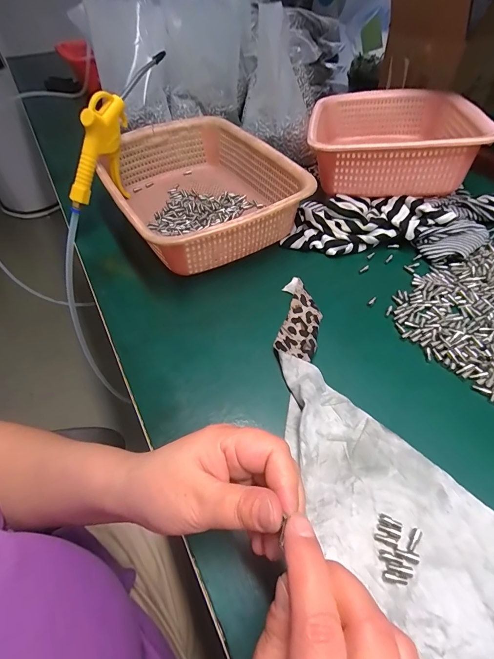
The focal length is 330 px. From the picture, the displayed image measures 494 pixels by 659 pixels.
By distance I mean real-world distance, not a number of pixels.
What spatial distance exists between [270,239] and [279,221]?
2.4 centimetres

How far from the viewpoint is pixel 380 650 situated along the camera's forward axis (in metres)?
0.133

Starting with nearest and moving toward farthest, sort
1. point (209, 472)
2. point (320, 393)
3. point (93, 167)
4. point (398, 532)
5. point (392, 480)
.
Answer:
point (209, 472)
point (398, 532)
point (392, 480)
point (320, 393)
point (93, 167)

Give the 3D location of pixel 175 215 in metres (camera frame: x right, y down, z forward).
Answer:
(-0.103, -0.165, 0.482)

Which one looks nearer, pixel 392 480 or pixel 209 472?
pixel 209 472

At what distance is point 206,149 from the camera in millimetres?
555

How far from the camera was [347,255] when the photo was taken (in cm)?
41.5

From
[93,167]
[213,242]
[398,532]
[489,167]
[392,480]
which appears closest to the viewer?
[398,532]

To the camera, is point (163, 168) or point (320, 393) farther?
point (163, 168)

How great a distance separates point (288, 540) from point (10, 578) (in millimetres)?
157

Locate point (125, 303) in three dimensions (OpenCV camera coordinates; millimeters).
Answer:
(-146, -32, 403)

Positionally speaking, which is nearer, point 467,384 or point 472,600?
point 472,600

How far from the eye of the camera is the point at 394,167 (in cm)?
40.2

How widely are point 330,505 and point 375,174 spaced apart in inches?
14.74

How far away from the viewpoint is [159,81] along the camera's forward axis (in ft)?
1.962

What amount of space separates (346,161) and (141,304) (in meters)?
0.306

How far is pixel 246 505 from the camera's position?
0.173 m

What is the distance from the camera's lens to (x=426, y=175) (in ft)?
1.324

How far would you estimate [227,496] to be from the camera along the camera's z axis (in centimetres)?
18.0

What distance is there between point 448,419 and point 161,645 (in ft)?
1.082

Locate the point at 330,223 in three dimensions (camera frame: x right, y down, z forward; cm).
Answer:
(10.5, -13.3, 42.1)

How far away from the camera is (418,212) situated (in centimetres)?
40.6

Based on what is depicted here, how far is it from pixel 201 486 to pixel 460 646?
0.553 feet
